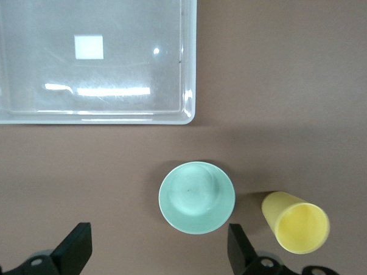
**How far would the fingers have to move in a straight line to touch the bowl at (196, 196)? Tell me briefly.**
The separation between the fingertips and the bowl at (196, 196) measures 25.8cm.

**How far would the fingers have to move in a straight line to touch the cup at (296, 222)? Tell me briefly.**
The separation between the fingertips and the cup at (296, 222) measures 30.9cm.

